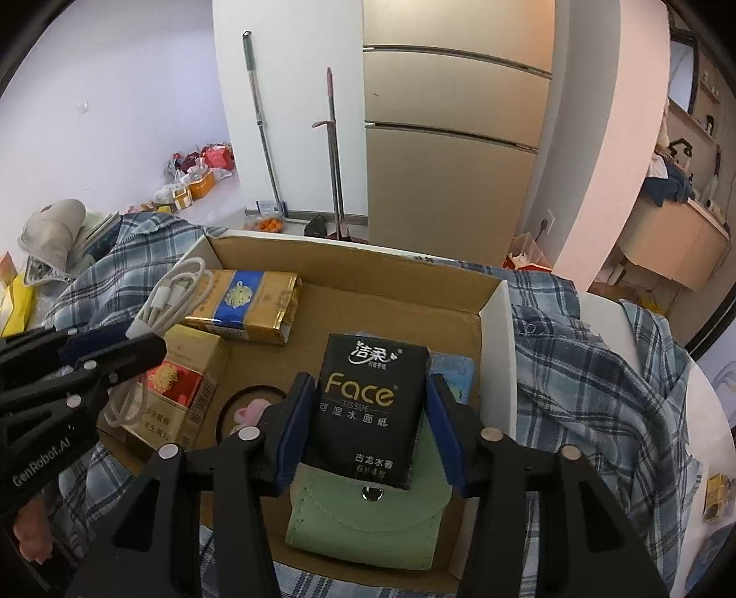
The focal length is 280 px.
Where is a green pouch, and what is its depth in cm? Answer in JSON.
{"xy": [394, 530], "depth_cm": 9.6}
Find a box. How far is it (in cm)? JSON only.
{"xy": [182, 385], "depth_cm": 14.2}
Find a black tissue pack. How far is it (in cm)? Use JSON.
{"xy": [366, 412], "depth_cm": 10.7}
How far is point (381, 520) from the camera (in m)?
0.099
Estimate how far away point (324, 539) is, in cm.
9.4
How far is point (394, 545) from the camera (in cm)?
9.2
